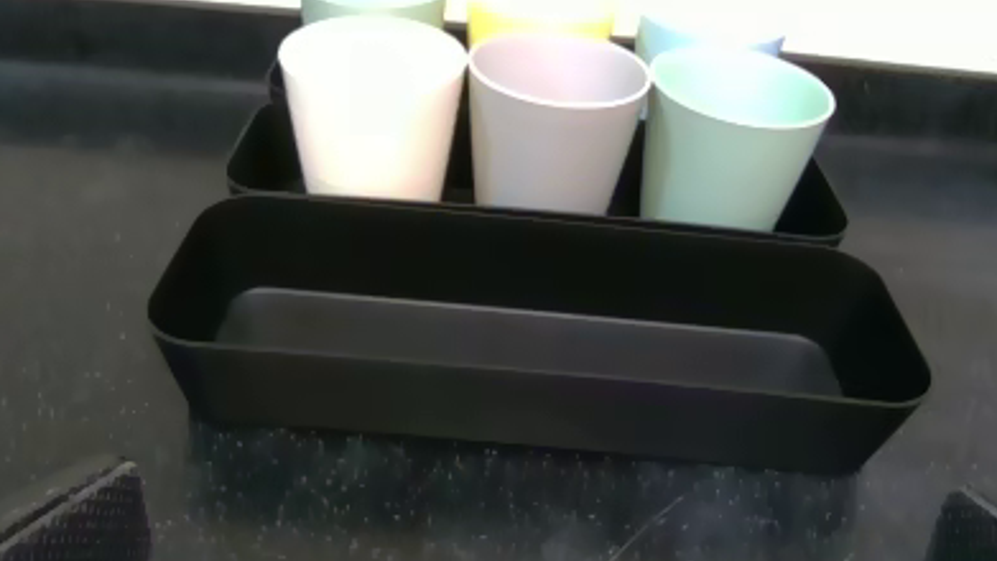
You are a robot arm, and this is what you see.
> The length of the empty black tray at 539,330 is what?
Roughly 285 millimeters at its longest.
